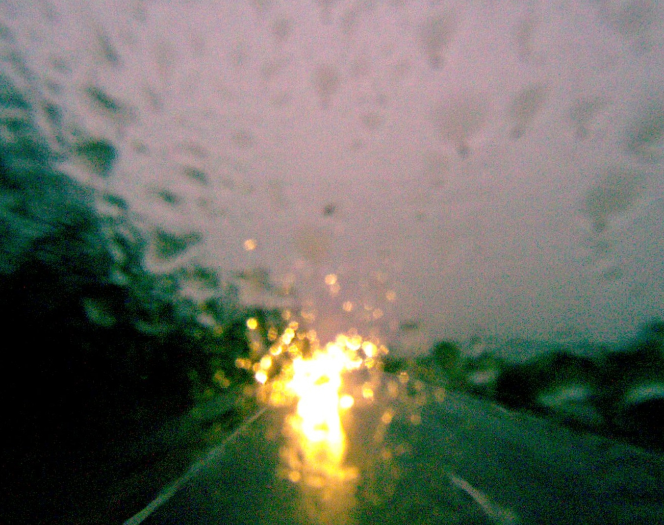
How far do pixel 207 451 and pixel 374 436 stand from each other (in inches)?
127

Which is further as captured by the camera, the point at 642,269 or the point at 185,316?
the point at 185,316

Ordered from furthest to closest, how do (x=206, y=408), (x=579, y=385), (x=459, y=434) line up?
(x=579, y=385) > (x=206, y=408) > (x=459, y=434)

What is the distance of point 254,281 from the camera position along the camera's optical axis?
6005cm

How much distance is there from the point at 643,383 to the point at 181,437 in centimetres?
2813

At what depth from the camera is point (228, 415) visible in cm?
1344

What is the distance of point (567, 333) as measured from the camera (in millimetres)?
2334

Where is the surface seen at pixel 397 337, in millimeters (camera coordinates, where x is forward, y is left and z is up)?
(2922, -399, -472)

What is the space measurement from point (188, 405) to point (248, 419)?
20.5 feet

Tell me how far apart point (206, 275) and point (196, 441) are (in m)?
25.4

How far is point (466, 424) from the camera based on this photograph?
10.3 meters

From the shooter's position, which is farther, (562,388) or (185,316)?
(185,316)

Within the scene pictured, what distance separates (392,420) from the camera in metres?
10.9

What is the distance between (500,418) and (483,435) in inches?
109

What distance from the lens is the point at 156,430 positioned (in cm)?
1157

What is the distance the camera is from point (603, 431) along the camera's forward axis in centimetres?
971

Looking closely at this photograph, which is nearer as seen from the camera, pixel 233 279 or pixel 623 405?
pixel 623 405

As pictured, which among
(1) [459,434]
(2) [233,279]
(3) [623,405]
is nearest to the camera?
(1) [459,434]

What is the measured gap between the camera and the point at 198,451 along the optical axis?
829cm

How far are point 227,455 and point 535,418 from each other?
840 centimetres

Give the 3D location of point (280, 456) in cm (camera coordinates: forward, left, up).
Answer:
(726, 89, -319)

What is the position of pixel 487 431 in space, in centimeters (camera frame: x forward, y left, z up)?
(935, -325, -352)

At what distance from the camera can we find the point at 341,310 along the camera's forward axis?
280 centimetres
